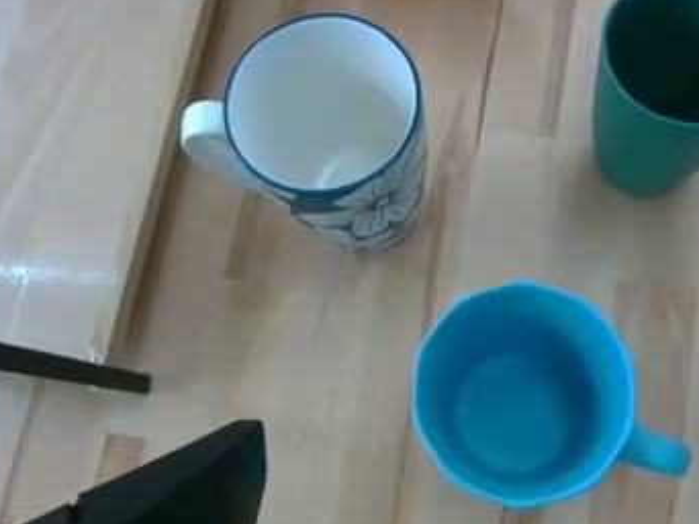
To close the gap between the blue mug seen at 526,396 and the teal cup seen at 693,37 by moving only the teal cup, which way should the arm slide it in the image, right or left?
Left.
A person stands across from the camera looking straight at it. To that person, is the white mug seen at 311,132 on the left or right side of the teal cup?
Right.
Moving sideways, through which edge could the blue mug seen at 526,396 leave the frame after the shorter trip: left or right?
Right.
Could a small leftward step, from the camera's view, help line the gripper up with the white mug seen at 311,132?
Yes.
